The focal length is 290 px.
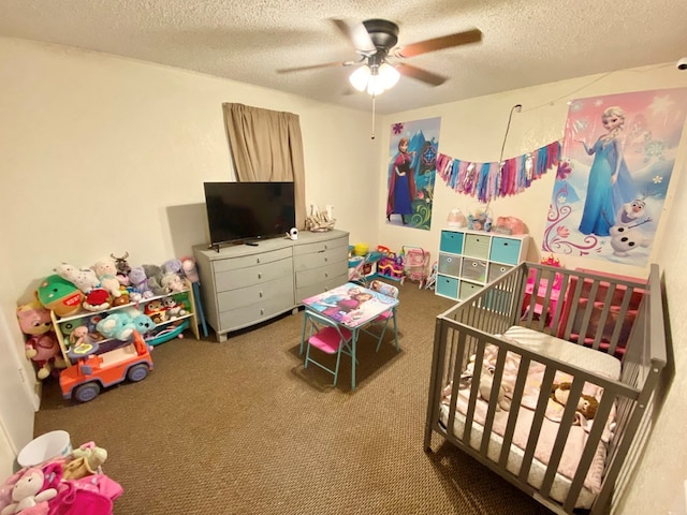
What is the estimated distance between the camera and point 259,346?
2.64 meters

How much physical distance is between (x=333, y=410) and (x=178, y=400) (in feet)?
3.51

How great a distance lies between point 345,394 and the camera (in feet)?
6.76

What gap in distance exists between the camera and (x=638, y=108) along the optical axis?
2445mm

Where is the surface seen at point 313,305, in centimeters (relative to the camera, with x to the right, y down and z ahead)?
(-23, 37, 225)

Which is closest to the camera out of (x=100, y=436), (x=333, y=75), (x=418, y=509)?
(x=418, y=509)

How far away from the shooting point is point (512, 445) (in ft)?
4.35

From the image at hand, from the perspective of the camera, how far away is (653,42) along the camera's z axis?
6.24 ft

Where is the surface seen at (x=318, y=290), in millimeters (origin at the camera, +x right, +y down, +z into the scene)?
(-289, 375, 3338)

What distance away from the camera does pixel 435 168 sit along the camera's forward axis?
385 centimetres

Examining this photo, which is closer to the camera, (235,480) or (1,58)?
(235,480)

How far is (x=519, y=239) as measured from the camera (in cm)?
306

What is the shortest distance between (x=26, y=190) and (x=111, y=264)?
698 millimetres

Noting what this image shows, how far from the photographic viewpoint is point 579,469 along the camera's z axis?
1.11m

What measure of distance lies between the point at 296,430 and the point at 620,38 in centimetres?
319

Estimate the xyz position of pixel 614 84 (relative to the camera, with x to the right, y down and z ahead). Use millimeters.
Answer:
(2331, -1491, 2506)

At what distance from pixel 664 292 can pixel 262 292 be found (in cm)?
282

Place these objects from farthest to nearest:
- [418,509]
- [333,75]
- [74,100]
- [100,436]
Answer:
[333,75] → [74,100] → [100,436] → [418,509]

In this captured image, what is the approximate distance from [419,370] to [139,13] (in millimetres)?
2930

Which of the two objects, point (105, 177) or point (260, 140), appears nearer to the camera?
point (105, 177)

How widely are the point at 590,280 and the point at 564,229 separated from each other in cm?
91

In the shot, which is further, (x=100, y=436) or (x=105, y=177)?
(x=105, y=177)

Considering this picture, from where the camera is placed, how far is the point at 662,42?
1902 mm
